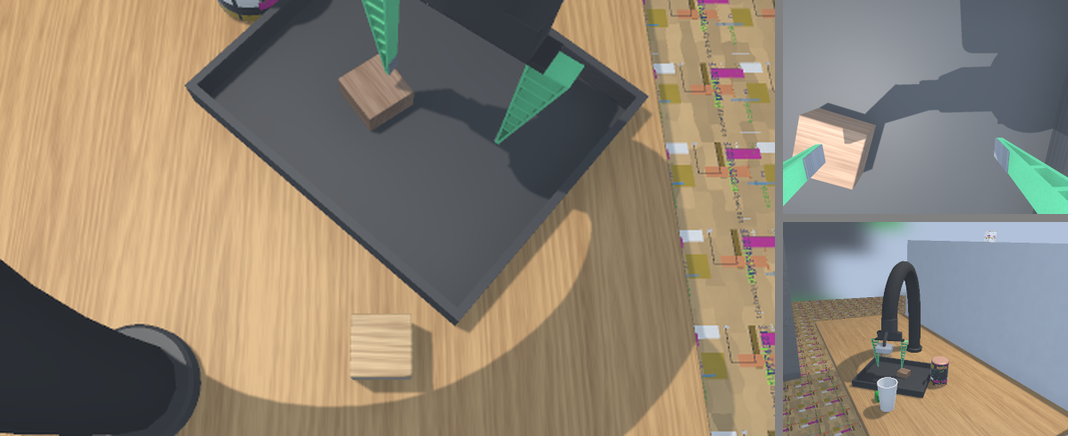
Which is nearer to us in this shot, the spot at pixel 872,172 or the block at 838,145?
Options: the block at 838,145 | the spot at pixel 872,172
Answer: the block at 838,145
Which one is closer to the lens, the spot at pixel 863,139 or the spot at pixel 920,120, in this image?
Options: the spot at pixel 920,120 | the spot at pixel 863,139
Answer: the spot at pixel 863,139
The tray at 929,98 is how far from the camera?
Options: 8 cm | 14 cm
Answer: 14 cm
